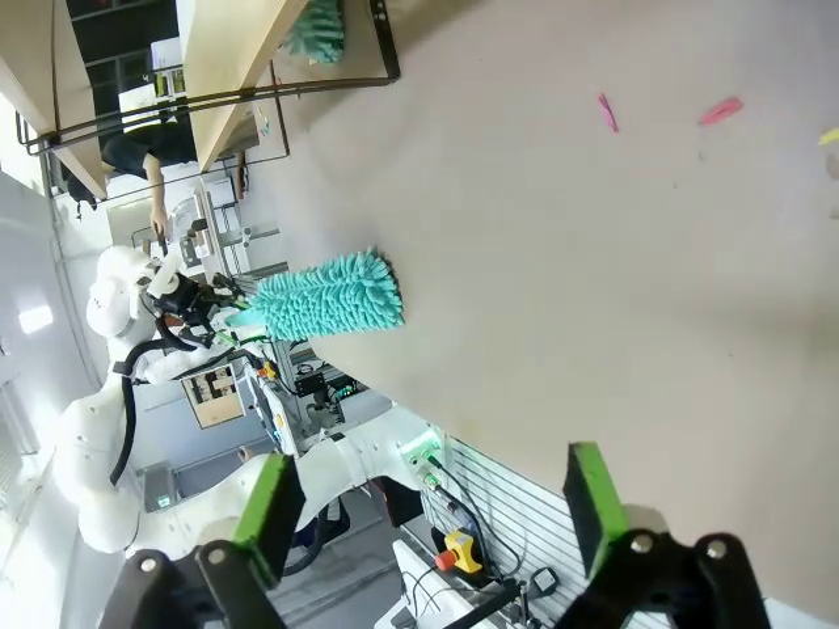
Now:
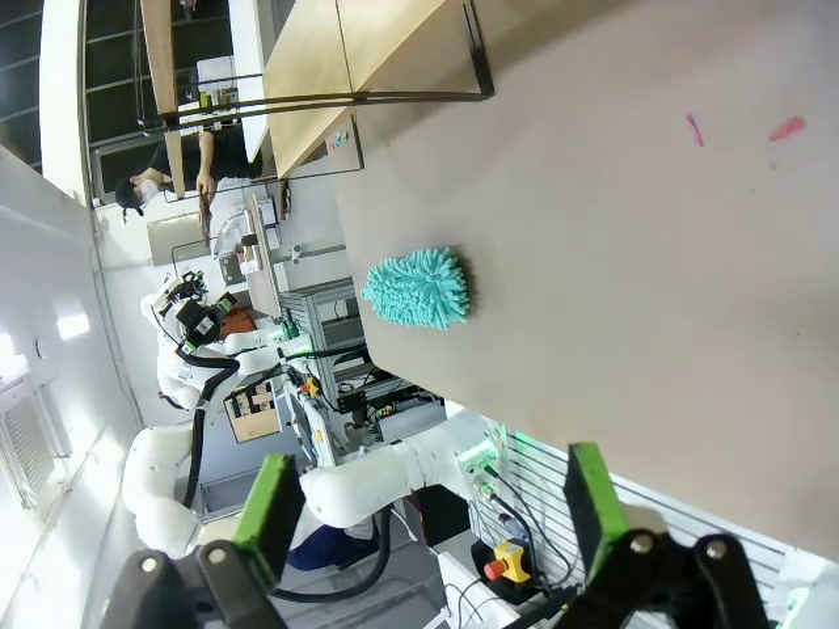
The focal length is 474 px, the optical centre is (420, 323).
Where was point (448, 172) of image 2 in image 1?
[363, 161]
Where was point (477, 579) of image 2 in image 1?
[430, 569]
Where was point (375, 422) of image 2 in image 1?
[336, 403]
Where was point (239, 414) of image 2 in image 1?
[201, 400]
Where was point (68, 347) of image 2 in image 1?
[32, 342]
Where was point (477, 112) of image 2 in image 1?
[386, 95]
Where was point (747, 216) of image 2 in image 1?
[670, 216]
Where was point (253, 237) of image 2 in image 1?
[203, 222]
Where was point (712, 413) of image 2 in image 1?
[634, 432]
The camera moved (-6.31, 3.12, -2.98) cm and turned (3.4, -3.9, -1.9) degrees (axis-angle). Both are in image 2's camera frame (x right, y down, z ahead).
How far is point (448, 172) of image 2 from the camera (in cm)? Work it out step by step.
Same point in image 1: (363, 161)
Lens distortion: too large to triangulate
Depth by eye ~ 59.7 cm
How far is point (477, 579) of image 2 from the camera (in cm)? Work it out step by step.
Same point in image 1: (430, 569)
Lens distortion: too large to triangulate
Depth by eye ~ 98.3 cm
